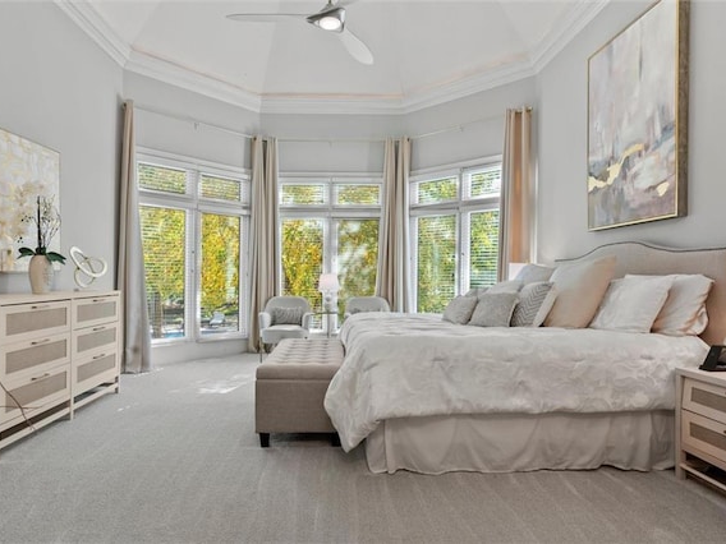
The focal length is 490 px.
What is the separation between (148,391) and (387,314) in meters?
2.26

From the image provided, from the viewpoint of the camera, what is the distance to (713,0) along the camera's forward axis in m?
2.98

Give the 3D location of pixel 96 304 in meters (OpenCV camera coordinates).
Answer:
(-2.13, 0.26, 3.90)

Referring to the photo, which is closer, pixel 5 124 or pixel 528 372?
pixel 528 372

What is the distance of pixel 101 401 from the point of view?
4.04m

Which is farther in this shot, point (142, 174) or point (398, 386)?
point (142, 174)

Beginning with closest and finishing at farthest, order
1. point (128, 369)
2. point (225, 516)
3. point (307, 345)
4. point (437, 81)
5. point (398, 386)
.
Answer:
point (225, 516), point (398, 386), point (307, 345), point (128, 369), point (437, 81)

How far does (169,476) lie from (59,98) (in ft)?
11.3

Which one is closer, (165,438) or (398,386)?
(398,386)

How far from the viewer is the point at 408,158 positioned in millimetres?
6579

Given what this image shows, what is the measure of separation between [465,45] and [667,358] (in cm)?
443

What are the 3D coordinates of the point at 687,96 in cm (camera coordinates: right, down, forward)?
(204, -111, 318)

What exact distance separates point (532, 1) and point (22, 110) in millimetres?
4712

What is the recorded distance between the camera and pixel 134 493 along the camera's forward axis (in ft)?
7.53

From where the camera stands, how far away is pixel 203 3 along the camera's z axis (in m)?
5.39

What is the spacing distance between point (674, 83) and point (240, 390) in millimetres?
4044

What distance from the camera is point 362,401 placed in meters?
2.59

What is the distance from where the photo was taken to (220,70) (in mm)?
6088

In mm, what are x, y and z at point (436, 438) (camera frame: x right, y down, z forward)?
(387, 881, 2626)

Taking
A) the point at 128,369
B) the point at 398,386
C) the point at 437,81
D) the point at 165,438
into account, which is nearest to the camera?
the point at 398,386

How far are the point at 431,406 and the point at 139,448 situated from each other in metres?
1.76

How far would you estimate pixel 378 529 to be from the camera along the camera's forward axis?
79.7 inches

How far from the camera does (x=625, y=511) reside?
2226mm
